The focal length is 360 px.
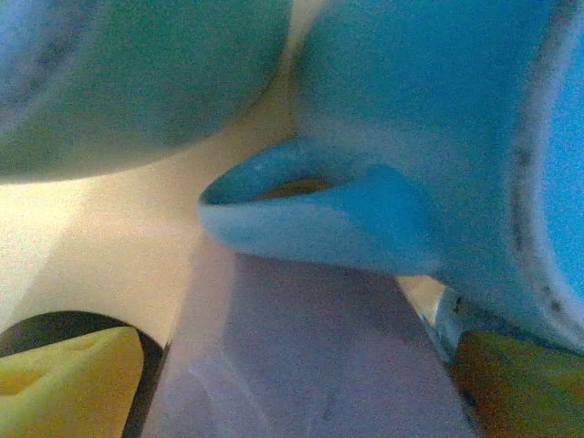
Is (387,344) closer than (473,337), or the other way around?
(387,344)

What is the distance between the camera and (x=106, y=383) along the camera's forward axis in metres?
0.078

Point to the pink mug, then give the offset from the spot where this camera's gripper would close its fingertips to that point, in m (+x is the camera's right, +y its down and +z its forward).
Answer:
[301,357], offset (0.000, -0.010, -0.032)

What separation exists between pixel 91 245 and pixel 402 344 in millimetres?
127

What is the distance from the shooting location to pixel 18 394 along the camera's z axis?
6.0 cm

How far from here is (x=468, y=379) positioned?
0.282ft

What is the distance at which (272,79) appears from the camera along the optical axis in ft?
0.399

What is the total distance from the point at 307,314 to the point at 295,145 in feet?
0.181

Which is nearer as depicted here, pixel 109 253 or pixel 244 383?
pixel 244 383

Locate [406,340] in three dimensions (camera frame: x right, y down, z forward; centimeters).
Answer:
(2.1, 2.2, 6.5)

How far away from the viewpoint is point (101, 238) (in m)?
0.140

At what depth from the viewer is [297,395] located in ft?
0.181

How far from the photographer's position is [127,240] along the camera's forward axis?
14.0 cm

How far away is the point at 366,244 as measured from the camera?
0.156 ft

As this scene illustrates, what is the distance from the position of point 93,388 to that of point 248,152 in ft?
0.285

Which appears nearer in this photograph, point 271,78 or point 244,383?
point 244,383

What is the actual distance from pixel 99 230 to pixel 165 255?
27 millimetres

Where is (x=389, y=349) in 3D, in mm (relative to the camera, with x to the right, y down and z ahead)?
(17, 23, 63)
